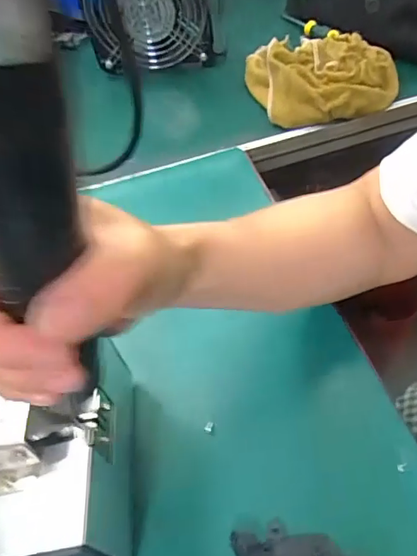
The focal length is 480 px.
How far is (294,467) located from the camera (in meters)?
0.315

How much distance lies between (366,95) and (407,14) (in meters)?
0.153

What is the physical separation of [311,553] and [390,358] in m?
0.583

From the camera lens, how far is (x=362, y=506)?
294 millimetres

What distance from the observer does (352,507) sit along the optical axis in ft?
0.970

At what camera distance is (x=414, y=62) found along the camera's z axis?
0.560m

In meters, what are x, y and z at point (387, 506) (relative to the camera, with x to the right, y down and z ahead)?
(0.115, 0.144, 0.290)

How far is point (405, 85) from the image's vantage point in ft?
1.772

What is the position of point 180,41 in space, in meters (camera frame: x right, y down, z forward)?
(-0.030, -0.298, 0.613)

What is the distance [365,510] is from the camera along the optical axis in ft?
0.961

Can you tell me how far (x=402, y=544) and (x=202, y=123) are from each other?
1.695 ft

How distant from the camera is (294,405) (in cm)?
33.1

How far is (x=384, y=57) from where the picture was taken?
541 mm

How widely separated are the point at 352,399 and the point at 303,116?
327mm

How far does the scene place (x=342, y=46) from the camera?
53.3 cm

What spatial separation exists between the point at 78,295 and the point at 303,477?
0.736 ft

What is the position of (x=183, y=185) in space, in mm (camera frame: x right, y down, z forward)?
(-21, -95, 497)

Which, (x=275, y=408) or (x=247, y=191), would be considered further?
(x=247, y=191)

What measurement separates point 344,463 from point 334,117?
366mm
